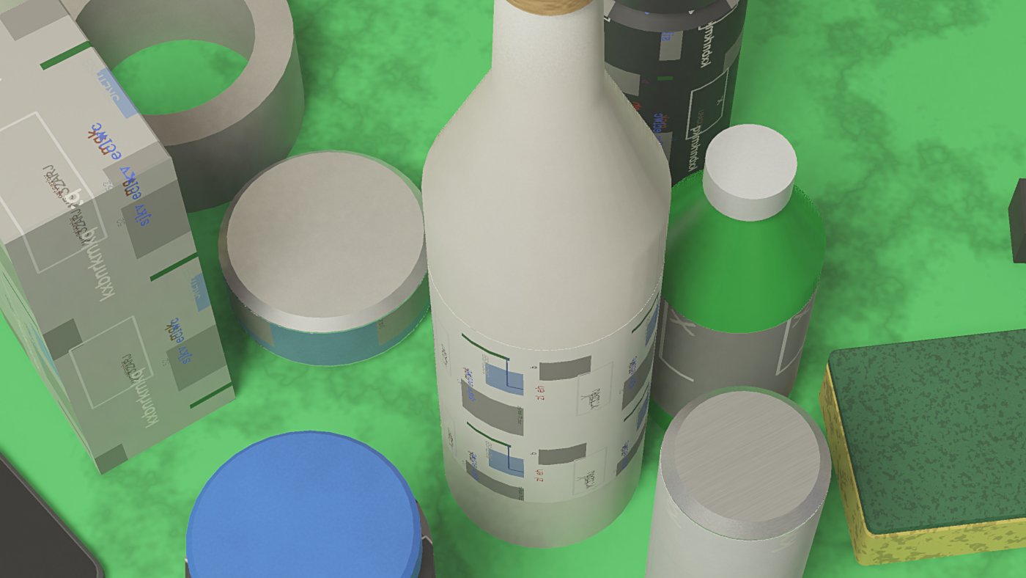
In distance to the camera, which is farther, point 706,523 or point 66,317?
point 66,317

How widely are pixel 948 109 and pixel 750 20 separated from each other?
0.312 feet

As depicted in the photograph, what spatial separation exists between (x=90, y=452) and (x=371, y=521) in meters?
0.200

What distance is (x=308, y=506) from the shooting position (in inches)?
23.11

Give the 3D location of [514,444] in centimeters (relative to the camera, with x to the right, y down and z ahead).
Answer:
(0.1, 5.2, 67.0)

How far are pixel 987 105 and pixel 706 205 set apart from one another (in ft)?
0.769

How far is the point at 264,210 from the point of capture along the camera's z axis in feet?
2.554

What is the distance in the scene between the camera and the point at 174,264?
0.680m

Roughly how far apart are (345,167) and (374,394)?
9.1 cm

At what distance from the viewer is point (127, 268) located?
2.183ft

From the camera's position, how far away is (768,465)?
60.9 centimetres

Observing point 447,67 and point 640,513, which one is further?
point 447,67

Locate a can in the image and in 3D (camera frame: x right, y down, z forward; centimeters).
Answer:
(326, 257), at (-7.2, -1.2, 76.7)

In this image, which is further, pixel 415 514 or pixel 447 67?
pixel 447 67

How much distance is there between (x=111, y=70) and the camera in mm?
859

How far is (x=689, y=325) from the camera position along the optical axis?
691 millimetres

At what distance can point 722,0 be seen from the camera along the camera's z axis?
27.79 inches

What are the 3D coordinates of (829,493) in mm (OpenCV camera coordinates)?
(120, 78, 752)
